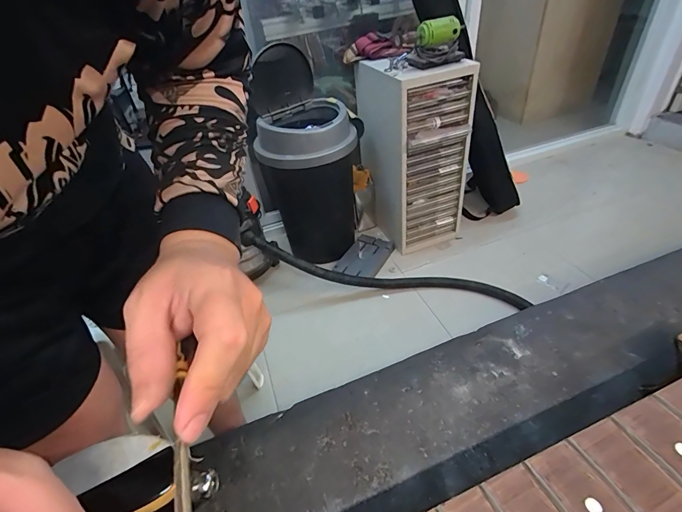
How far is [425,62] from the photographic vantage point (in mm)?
1163

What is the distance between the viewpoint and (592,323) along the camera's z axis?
0.31 m

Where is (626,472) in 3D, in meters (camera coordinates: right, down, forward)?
(0.125, 0.095, 0.159)

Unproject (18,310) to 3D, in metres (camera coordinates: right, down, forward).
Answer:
(-0.342, 0.058, 0.383)

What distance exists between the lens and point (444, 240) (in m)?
1.62

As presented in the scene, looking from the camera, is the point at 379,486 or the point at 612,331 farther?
the point at 612,331

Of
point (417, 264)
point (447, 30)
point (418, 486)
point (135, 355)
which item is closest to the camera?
point (135, 355)

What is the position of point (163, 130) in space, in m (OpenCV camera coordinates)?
(-0.166, -0.117, 0.339)

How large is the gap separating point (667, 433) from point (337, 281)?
1184mm

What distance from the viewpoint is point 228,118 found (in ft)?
1.16

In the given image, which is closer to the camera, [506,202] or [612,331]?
[612,331]

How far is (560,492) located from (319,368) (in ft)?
4.18

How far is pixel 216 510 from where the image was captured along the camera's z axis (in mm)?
227

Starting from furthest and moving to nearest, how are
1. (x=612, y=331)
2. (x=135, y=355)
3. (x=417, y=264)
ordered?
(x=417, y=264)
(x=612, y=331)
(x=135, y=355)

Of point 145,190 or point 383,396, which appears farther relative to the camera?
point 145,190

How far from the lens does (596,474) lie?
0.524 feet

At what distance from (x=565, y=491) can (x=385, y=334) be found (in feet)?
3.97

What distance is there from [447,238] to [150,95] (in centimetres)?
142.7

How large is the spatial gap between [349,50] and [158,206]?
131.6 cm

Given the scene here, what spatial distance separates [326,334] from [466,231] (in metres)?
0.79

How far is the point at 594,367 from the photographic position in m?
0.27

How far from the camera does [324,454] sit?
24.7 centimetres

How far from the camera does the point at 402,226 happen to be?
149.5 centimetres
